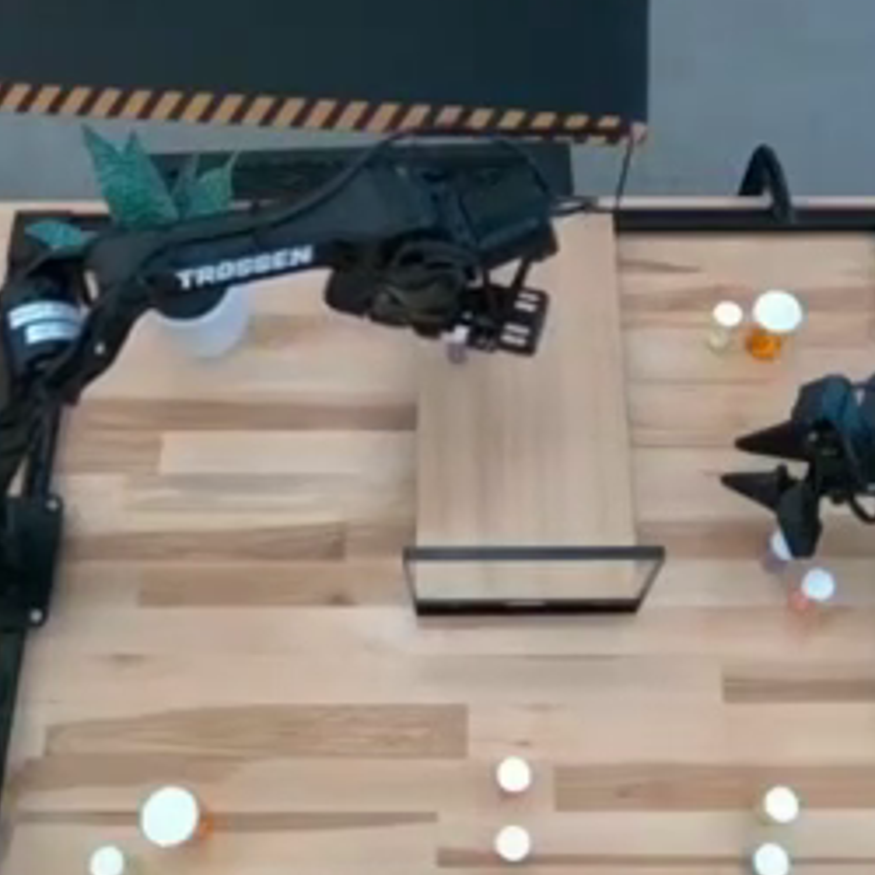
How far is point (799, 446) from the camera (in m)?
1.02
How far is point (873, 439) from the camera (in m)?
0.94
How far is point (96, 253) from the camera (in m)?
0.71
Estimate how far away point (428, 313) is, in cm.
87.5
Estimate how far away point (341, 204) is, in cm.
75.2
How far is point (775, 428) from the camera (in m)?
1.02
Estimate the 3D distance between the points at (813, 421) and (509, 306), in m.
0.27
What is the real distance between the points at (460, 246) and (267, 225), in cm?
13.8
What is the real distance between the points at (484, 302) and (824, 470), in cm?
32.3
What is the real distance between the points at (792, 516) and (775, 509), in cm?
1.5
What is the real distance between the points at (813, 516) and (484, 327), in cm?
31.5
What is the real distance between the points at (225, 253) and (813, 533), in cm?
52.9
